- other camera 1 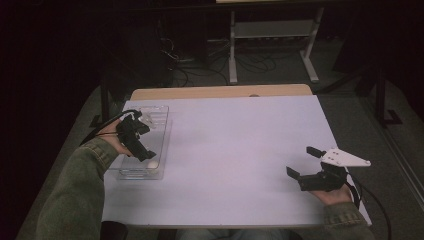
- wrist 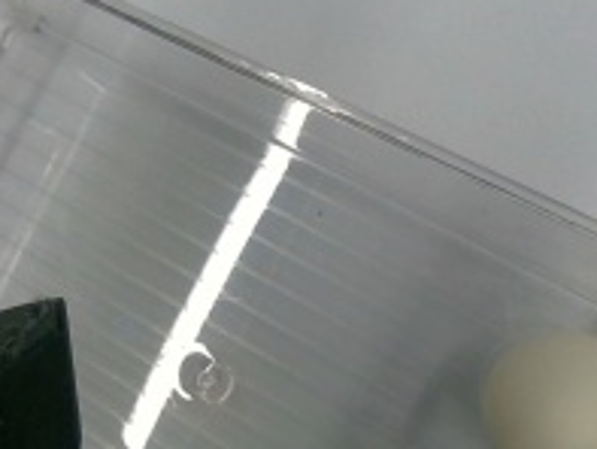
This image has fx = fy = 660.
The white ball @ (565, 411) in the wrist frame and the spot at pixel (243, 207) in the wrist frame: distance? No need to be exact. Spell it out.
twelve centimetres
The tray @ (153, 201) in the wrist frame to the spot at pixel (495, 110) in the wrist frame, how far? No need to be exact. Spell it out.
eleven centimetres
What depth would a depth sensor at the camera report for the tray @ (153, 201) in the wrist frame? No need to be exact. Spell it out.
twenty-two centimetres
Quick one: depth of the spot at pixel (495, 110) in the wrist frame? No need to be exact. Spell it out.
twenty centimetres
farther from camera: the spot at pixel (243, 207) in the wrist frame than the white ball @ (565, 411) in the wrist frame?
yes
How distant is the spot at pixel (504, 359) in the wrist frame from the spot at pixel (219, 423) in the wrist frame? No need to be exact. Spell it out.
nine centimetres
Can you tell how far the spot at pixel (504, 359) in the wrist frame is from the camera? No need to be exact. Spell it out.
eighteen centimetres
